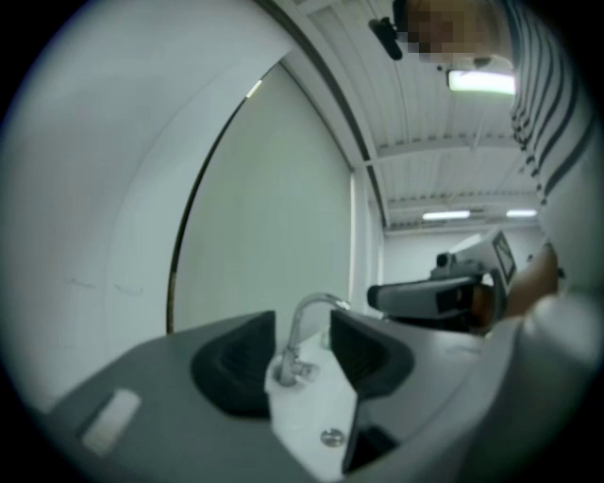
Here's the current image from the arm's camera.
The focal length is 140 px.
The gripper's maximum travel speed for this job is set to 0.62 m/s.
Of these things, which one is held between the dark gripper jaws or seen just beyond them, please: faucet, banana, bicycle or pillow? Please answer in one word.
Faucet
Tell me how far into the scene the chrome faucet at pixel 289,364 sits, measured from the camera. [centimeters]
around 28.3 cm
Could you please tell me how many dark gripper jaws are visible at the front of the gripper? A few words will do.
Two jaws
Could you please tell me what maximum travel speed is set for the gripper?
The maximum travel speed is set to 0.62 m/s.
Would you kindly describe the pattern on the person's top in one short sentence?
The top has dark stripes on a light background.
